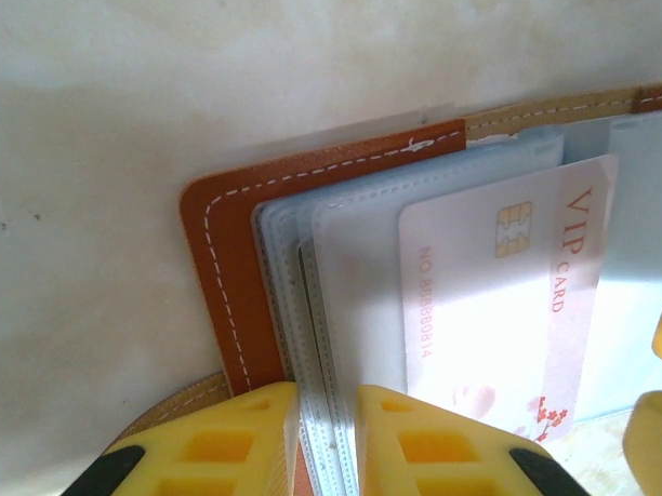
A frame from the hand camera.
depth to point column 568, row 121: 3.7 inches
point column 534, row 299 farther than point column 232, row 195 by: 1.1 inches
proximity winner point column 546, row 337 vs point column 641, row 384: point column 546, row 337
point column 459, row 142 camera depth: 3.4 inches
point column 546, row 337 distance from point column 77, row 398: 4.2 inches
